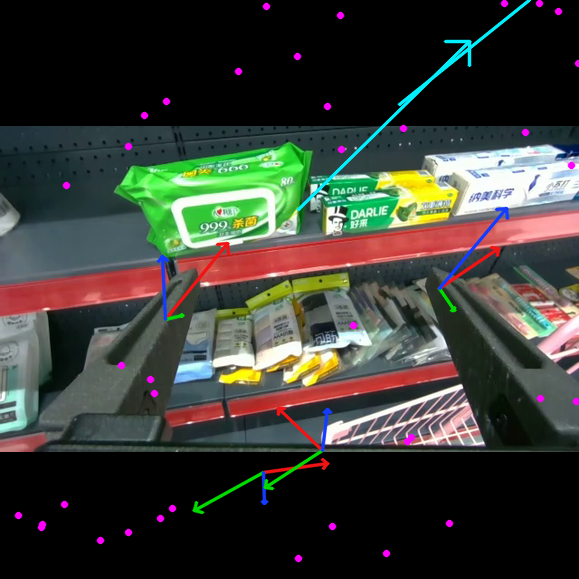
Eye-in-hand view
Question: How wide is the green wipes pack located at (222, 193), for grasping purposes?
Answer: I'd estimate 11.0cm.

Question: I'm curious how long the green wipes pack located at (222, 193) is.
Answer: It's 19.0cm long.

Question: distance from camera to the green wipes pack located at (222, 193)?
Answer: The depth is 33.9cm.

